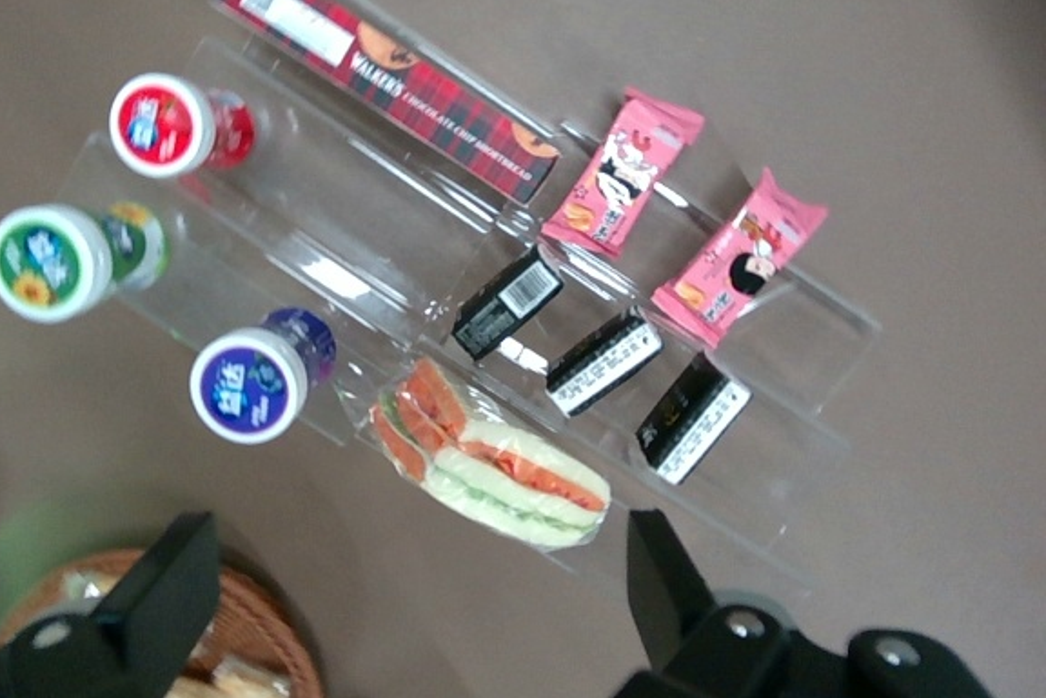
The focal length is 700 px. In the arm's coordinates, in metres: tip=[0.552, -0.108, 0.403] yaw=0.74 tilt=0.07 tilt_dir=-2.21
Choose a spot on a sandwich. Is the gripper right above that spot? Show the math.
Sandwich: pixel (496, 455)
Where the gripper would land: (491, 302)
Gap right in the picture ≈ 0.006 m
Gap up in the picture ≈ -0.060 m
Picture right, in the arm's axes = (cos(yaw), sin(yaw)) = (cos(0.74), sin(0.74)) = (0.738, 0.674)
Picture up, in the arm's axes = (-sin(yaw), cos(yaw)) = (-0.674, 0.738)
Move = gap right · picture right + gap up · picture up = 0.006 · (0.738, 0.674) + (-0.060) · (-0.674, 0.738) = (0.045, -0.040) m
Target = tip + move = (0.552, -0.108) + (0.045, -0.040) = (0.597, -0.148) m
Length of the move = √(0.045² + (-0.040)²) = 0.060 m
Lined up (within 0.02 m)? 0.060 ≥ 0.02, so no
